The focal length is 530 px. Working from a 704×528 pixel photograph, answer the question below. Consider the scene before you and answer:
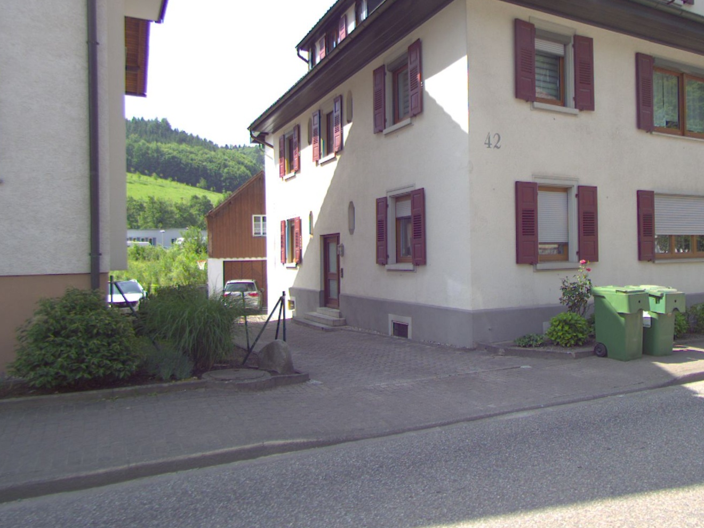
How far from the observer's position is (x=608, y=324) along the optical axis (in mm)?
7900

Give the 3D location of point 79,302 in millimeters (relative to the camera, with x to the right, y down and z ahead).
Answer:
(-2961, 398, 5946)

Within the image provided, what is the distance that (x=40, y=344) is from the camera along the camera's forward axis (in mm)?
5569

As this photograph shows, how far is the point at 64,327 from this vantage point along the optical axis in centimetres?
563

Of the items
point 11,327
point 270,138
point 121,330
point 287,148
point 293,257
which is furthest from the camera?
point 270,138

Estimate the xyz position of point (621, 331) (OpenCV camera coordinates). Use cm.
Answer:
(409, 98, 776)

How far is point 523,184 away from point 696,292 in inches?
234

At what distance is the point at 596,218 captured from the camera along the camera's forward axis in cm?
1072

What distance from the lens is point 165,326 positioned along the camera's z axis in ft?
21.7

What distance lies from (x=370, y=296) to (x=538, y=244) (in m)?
4.14

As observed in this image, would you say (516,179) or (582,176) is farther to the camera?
(582,176)

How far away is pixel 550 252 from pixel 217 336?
8.74 metres

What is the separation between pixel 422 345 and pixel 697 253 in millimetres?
7847

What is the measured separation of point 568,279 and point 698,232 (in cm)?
529

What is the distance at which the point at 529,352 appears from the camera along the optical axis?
27.1ft

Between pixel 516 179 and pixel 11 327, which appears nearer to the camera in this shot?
pixel 11 327

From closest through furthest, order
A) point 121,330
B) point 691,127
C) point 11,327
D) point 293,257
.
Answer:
1. point 121,330
2. point 11,327
3. point 691,127
4. point 293,257

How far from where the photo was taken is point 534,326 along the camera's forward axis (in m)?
9.85

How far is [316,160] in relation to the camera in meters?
15.5

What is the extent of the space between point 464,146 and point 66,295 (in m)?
6.51

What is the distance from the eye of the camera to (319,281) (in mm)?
15982

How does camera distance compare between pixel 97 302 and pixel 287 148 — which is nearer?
pixel 97 302

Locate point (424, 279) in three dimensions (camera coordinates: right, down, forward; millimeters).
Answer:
(1464, 299, 10497)
